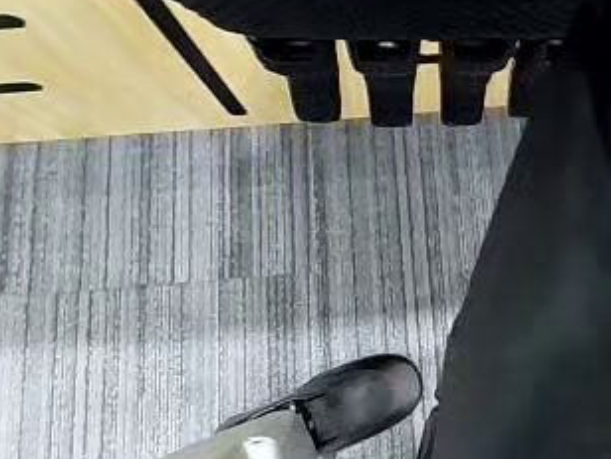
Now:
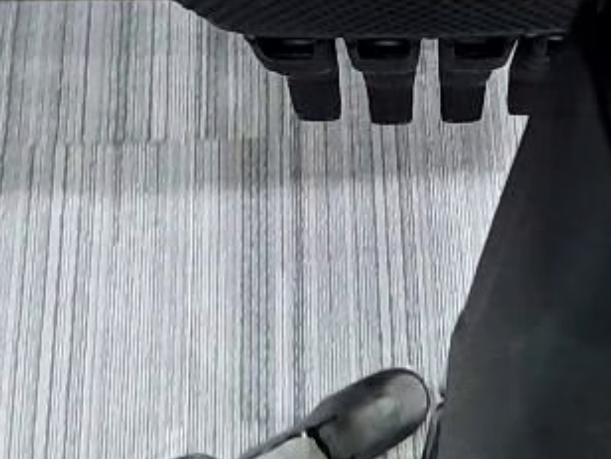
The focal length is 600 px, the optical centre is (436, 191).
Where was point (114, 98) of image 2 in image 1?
[136, 239]
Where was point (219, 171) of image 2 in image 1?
[244, 313]
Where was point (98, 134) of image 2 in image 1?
[121, 278]
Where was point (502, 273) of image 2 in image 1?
on the gripper
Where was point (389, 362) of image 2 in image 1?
out of view
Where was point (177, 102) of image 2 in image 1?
[199, 239]
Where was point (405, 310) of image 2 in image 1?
out of view
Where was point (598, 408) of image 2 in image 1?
on the gripper
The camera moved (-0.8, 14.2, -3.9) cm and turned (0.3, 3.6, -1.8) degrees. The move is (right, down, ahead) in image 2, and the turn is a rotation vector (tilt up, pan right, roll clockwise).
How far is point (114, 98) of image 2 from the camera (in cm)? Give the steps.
In image 1: (136, 239)
Lens distortion: small
Corrected for the turn = (136, 239) rotated by (-0.3, -3.6, 1.8) degrees = (86, 233)
Disparity in y = 233 - 98 = 135 px
Pixels from centre = 233 - 191 = 42 px
Depth = (focal length × move down - pixels from centre × move ahead) / disparity = (600 × 14.2 - 42 × (-3.9)) / 135 = (8520 - (-163.8)) / 135 = 8683.8 / 135 = 64.3 cm
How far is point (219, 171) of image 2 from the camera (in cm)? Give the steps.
In image 1: (244, 313)
Lens distortion: small
Corrected for the turn = (244, 313) rotated by (-0.3, -3.6, 1.8) degrees = (197, 312)
Disparity in y = 312 - 171 = 141 px
Pixels from centre = 312 - 191 = 121 px
Depth = (focal length × move down - pixels from centre × move ahead) / disparity = (600 × 14.2 - 121 × (-3.9)) / 141 = (8520 - (-471.9)) / 141 = 8991.9 / 141 = 63.8 cm
